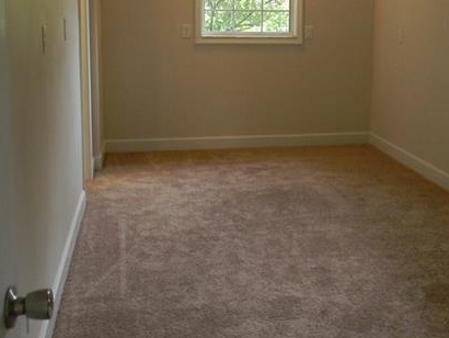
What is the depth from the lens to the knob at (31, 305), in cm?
108.0
